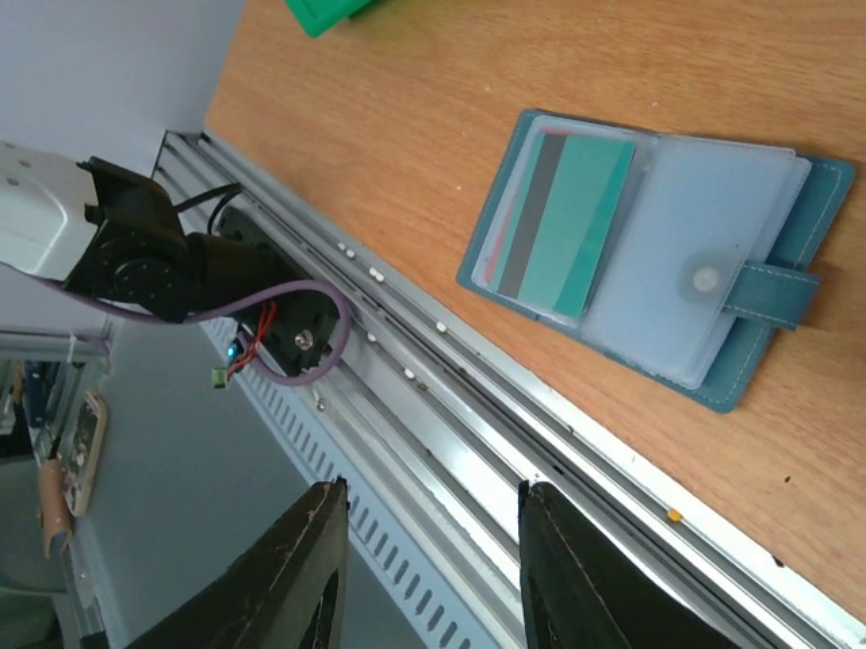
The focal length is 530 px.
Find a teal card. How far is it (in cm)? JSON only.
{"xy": [548, 249], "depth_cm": 26.3}
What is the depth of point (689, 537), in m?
0.226
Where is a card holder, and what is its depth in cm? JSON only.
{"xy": [789, 192], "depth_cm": 19.2}
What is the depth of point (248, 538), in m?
0.430
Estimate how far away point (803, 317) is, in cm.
20.1
